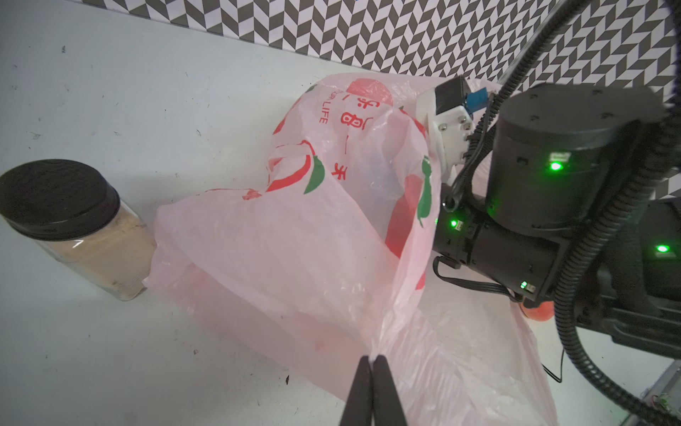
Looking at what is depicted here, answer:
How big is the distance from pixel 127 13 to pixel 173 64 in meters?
0.115

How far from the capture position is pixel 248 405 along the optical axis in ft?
0.649

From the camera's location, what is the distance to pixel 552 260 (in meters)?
0.144

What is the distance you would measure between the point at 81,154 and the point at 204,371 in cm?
24.0

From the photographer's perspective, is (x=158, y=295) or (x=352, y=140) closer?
(x=352, y=140)

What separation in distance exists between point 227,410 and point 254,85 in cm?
40.8

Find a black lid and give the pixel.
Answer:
(73, 221)

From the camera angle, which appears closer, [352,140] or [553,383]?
[352,140]

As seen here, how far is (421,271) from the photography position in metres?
0.116

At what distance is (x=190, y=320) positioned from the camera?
0.688ft

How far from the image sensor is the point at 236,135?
1.055ft

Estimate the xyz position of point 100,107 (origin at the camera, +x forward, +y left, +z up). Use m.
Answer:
(0.270, 0.297, 0.132)

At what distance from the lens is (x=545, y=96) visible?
132mm

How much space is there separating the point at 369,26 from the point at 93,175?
1.722 feet

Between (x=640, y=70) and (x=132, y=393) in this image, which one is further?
(x=640, y=70)

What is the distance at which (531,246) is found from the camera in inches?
6.00

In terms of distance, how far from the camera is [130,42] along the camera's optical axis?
1.084 feet

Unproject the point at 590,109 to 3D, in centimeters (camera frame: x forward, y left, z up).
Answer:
(11.5, -10.9, 5.6)
